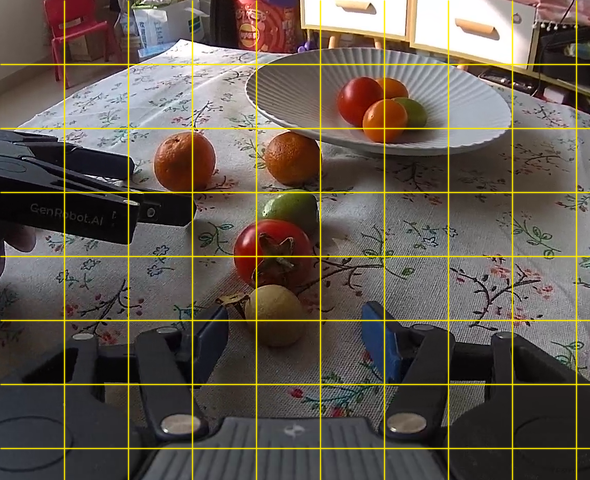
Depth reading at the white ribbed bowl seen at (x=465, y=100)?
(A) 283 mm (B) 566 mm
A
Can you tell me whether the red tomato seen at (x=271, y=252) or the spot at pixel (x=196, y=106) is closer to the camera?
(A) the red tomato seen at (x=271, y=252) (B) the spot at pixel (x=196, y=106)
A
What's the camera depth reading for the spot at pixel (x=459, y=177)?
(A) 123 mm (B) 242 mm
B
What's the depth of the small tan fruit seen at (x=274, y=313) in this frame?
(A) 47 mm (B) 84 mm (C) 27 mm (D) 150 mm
D
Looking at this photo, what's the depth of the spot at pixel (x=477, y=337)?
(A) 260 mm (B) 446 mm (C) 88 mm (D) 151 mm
D
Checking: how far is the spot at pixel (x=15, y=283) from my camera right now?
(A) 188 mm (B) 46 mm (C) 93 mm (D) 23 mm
A
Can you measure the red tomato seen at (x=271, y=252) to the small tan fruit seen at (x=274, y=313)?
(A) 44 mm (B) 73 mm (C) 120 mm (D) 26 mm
D
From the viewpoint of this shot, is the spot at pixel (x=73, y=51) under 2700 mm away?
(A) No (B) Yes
B
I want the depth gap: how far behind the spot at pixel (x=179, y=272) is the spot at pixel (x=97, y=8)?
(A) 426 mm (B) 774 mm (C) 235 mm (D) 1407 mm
D
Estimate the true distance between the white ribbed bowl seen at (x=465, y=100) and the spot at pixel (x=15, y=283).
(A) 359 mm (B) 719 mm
A
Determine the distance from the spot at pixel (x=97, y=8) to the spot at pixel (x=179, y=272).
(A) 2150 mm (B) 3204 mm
A
